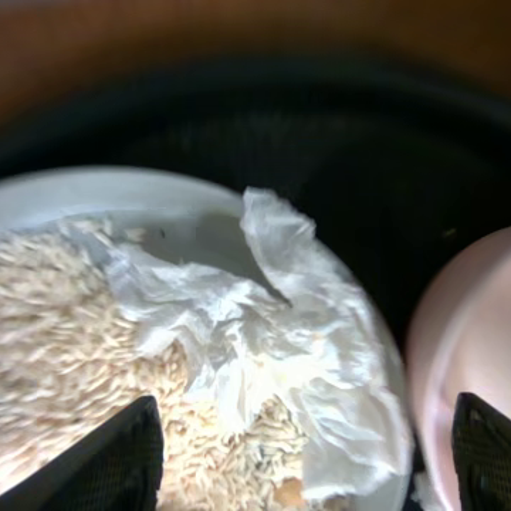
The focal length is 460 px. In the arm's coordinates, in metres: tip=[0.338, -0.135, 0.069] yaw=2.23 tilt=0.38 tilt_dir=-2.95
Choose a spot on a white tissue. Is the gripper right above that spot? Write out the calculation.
White tissue: at (273, 347)
Spot straight below the gripper: (277, 337)
Offset right in the picture ≈ -0.001 m
Offset up in the picture ≈ -0.003 m
Picture right, in the arm's axes = (cos(yaw), sin(yaw)) = (cos(2.23), sin(2.23)) = (-0.612, 0.790)
Picture up, in the arm's axes = (-sin(yaw), cos(yaw)) = (-0.790, -0.612)
Move = offset right * picture right + offset up * picture up = -0.001 * (-0.612, 0.790) + (-0.003) * (-0.790, -0.612) = (0.003, 0.001) m
New position = tip + move = (0.338, -0.135) + (0.003, 0.001) = (0.341, -0.134) m
Distance to move = sqrt(0.003^2 + 0.001^2) = 0.003 m
Lined up (within 0.02 m)? 0.003 < 0.02, so yes
